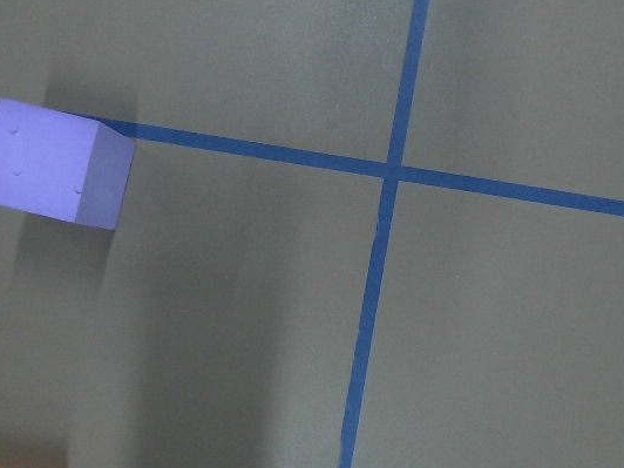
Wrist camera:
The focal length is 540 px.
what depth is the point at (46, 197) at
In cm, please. 30.8 centimetres.
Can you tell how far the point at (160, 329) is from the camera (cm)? 36.3 centimetres.
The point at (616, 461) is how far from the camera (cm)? 35.3 centimetres.
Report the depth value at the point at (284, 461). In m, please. 0.356 metres.
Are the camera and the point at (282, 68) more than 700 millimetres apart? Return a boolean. False
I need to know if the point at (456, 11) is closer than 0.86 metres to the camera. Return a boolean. True
